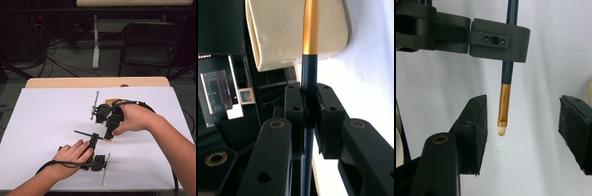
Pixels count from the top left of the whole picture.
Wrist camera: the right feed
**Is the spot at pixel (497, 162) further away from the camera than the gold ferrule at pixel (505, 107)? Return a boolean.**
true

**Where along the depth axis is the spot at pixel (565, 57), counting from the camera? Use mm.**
about 218mm

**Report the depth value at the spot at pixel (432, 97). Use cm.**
about 23.9cm

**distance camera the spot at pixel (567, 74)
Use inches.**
about 8.7in

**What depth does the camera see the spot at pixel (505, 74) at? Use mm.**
about 125mm

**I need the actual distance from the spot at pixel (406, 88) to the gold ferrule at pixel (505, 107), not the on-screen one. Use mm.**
about 163mm

